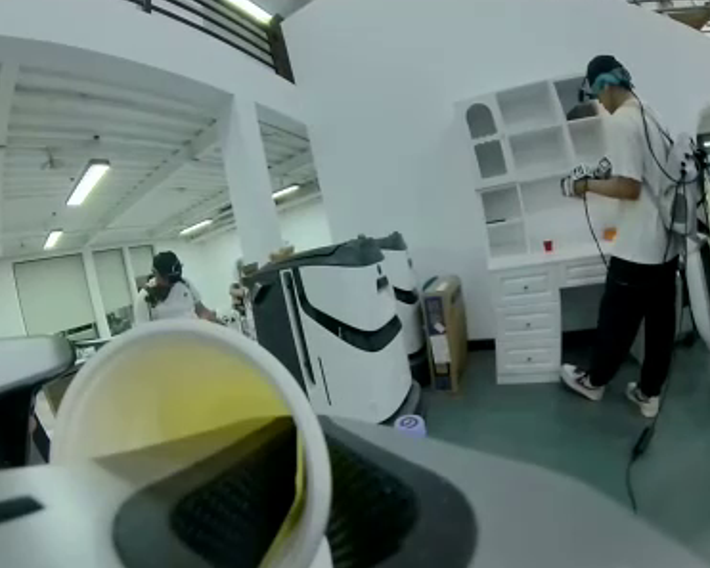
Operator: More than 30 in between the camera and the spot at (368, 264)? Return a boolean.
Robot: True
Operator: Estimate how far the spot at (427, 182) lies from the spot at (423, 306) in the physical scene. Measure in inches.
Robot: 40.0 in.
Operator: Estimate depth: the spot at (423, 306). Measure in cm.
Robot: 173.0 cm.
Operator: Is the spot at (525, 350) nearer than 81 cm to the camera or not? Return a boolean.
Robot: False
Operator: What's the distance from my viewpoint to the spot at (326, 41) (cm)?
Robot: 222.2 cm.
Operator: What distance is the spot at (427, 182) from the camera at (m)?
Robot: 2.154 m.
